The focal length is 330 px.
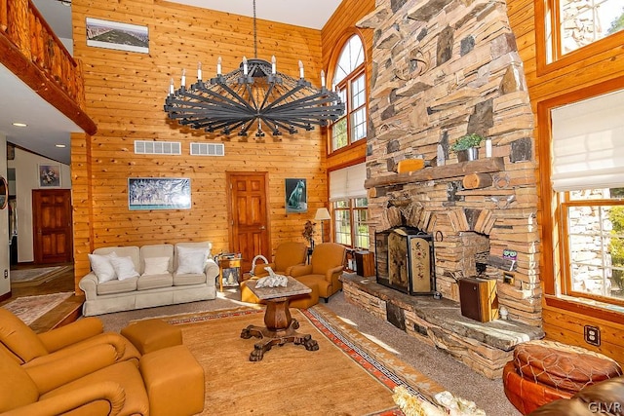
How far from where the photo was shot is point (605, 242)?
2670mm

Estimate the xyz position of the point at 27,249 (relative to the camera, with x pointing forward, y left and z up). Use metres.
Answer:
(9.32, 8.03, -1.19)

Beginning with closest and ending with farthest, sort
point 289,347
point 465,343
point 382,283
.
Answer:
point 465,343 < point 289,347 < point 382,283

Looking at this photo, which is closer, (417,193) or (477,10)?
(477,10)

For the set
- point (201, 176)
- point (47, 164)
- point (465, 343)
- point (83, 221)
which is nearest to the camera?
point (465, 343)

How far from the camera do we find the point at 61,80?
4.67m

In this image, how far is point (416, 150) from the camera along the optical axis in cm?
436

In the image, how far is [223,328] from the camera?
13.9 feet

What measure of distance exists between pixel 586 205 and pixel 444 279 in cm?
158

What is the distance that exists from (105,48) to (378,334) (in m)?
7.02

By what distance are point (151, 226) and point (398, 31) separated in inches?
220

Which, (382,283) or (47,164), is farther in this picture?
(47,164)

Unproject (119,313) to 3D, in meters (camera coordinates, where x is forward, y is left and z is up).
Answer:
(5.12, 2.99, -1.64)

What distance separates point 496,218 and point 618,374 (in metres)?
1.52

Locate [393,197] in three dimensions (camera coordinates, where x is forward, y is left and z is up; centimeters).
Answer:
(476, -118, 15)

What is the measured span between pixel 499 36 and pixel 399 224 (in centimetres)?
244

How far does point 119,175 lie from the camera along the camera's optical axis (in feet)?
20.9

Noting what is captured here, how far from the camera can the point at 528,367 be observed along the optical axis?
2.27 metres

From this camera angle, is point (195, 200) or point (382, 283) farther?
point (195, 200)

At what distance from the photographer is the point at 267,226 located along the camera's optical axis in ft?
24.5

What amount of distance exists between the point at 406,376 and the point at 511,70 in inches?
116

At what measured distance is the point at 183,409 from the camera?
2322mm

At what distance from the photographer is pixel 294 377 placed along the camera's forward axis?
2.98 meters
